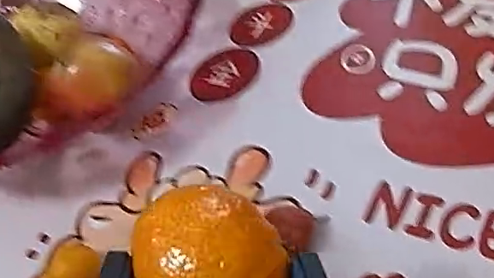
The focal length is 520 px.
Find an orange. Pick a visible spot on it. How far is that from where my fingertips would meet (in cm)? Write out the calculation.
Where the fingertips would meet: pixel (215, 274), depth ~ 12.9 cm
Orange: pixel (211, 268), depth ~ 11.0 cm
Ahead = object depth - fingertip depth = 11.0 - 12.9 = -1.9 cm
Right of the fingertips ~ -0.1 cm
Down from the fingertips ~ -0.7 cm
Distance = sqrt(ahead**2 + right**2 + down**2) = sqrt((-1.9)**2 + (-0.1)**2 + (-0.7)**2) = 2.0 cm
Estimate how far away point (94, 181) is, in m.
0.375
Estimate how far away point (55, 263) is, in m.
0.300
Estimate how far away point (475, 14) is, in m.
0.397
